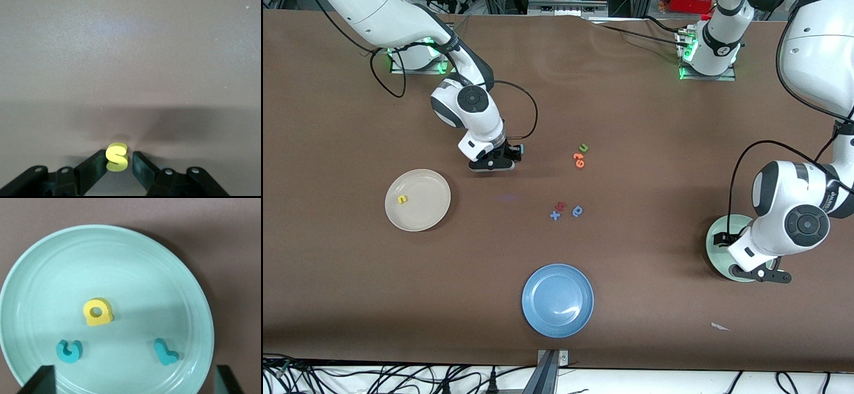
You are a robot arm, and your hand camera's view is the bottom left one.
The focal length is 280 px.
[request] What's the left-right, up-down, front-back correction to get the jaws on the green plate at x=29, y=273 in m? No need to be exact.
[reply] 0.10 metres left, then 0.05 metres up, then 0.10 metres forward.
